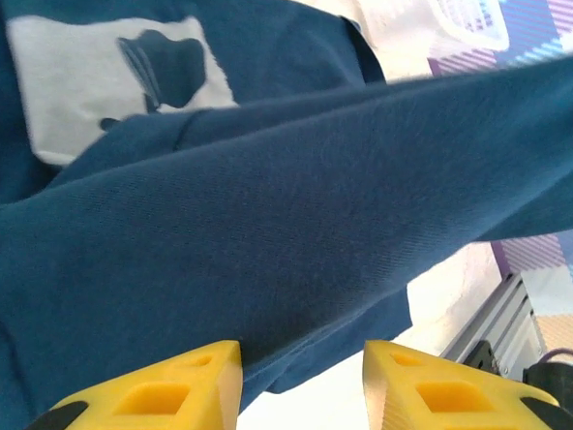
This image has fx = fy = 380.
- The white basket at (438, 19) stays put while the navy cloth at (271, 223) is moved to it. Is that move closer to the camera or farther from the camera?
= farther
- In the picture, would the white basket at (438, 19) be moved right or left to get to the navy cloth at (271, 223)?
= left
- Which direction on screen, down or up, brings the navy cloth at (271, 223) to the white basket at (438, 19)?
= up
